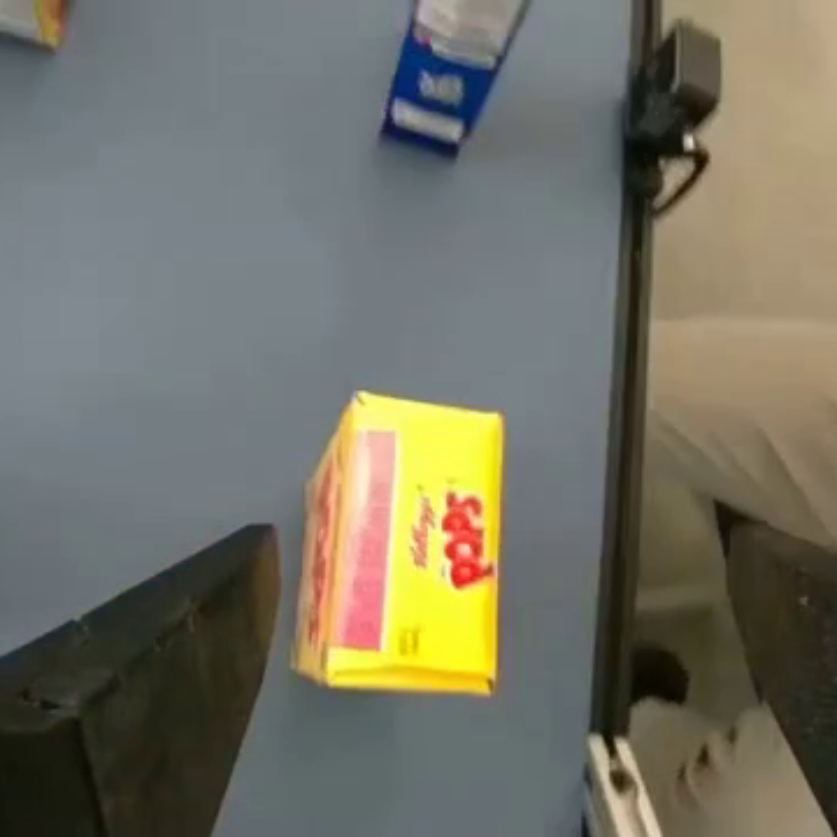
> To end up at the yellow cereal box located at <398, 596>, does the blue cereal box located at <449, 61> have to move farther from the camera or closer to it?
closer
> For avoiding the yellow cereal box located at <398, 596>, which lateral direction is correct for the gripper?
right
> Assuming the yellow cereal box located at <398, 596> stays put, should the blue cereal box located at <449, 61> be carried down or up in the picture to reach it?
down
